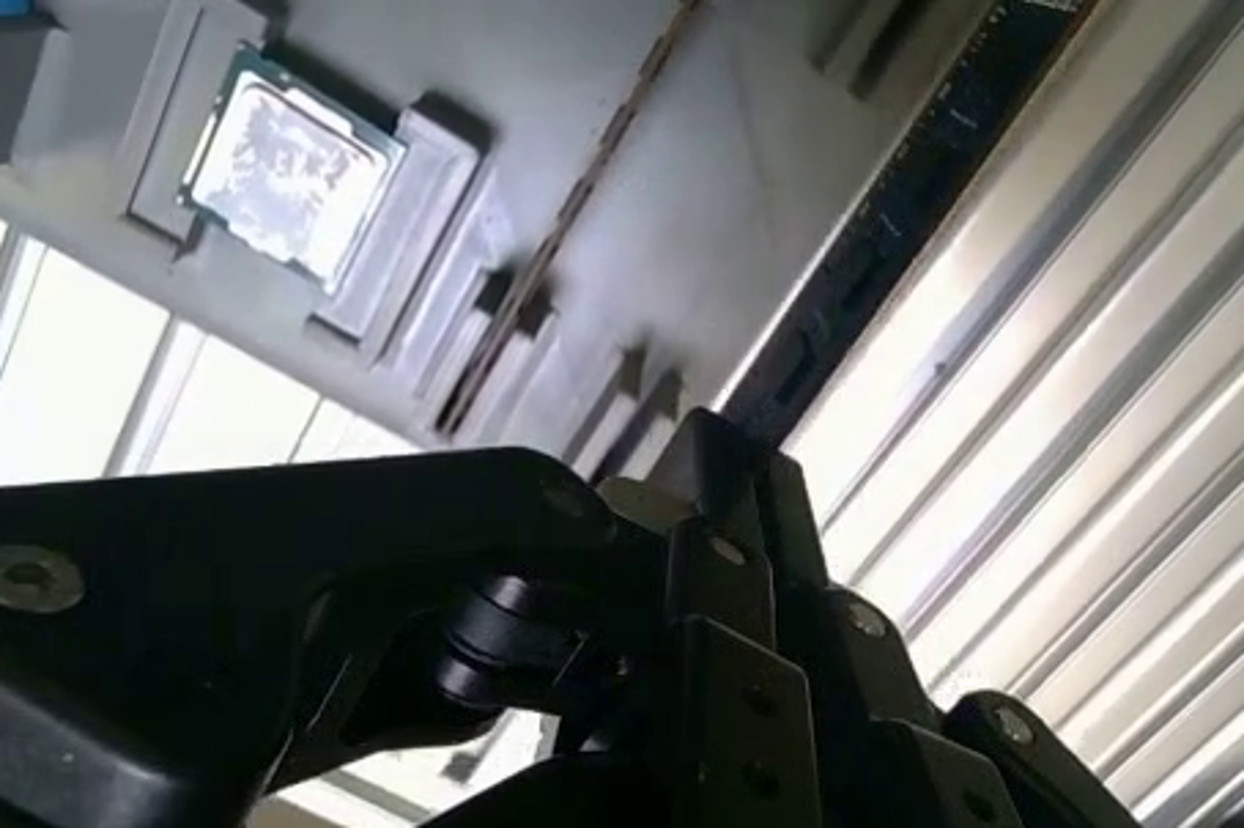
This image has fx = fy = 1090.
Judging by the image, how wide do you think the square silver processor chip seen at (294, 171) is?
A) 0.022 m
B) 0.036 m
B) 0.036 m
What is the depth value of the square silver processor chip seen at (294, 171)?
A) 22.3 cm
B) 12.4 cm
A) 22.3 cm
